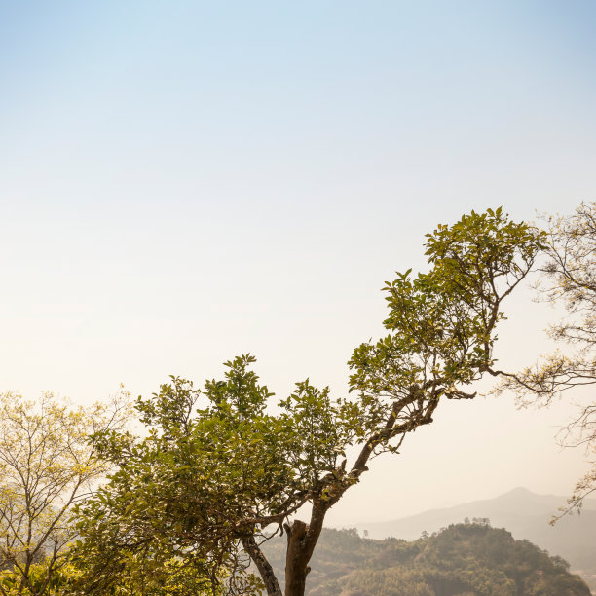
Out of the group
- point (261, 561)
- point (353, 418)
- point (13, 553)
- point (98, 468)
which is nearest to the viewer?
point (353, 418)

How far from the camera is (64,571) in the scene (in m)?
11.5

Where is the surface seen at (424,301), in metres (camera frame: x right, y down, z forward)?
(2.57, 0.07, 7.93)

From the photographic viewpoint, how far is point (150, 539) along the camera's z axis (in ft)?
20.7

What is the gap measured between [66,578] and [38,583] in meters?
0.87

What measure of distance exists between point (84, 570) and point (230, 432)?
3.63m

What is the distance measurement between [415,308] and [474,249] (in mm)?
1585

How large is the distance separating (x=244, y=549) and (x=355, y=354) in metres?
4.90

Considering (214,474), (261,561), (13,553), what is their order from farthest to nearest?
(13,553)
(261,561)
(214,474)

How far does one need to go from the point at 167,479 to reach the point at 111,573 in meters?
2.30

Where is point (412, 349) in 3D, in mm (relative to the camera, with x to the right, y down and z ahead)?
(2318, 1036, 7895)

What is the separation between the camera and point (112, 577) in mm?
6387

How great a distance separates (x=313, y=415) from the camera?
7297mm

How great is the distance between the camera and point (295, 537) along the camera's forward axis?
7945 mm

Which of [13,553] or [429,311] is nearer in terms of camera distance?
[429,311]

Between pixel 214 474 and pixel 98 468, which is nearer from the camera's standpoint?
pixel 214 474

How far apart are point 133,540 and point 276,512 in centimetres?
234

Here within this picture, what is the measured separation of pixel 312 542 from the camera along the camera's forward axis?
310 inches

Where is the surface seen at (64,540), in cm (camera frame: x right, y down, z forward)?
(-844, 876, 1411)

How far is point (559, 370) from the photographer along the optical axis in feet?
32.8

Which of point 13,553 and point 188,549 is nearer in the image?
point 188,549

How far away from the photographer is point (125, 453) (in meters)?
9.12

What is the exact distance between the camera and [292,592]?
775 cm
